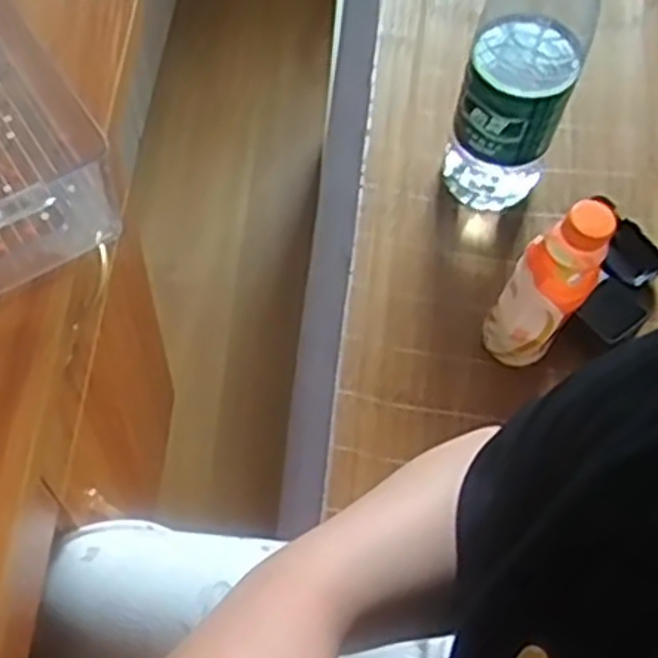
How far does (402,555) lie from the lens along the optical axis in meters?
0.381

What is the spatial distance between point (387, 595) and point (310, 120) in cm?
119.5

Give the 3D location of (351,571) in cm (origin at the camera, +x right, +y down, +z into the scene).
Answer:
(1.0, 10.1, 35.9)

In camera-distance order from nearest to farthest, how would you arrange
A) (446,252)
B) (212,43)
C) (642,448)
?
1. (642,448)
2. (446,252)
3. (212,43)

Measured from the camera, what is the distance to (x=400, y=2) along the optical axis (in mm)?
1081

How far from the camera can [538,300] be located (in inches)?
31.30

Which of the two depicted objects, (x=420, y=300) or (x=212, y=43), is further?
(x=212, y=43)

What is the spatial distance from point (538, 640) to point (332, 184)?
2.358ft

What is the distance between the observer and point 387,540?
38.6cm

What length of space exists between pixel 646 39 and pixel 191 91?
2.498 feet

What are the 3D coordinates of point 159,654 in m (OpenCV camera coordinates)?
(-0.121, 0.233, 0.600)

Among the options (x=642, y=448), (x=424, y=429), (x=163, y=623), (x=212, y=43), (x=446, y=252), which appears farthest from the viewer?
(x=212, y=43)

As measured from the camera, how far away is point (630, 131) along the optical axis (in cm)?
104.8

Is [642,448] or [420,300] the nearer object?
[642,448]

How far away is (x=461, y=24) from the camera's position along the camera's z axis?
108.6cm

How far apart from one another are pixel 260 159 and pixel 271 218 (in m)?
0.105

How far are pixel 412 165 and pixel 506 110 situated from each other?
0.160 meters

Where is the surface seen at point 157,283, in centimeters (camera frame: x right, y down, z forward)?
(-26.8, -7.0, 136.7)

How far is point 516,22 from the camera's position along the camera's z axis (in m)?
0.823

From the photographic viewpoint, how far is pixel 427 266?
3.088 feet

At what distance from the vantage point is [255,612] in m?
0.323

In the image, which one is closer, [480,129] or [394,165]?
[480,129]

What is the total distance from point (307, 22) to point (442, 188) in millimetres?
697
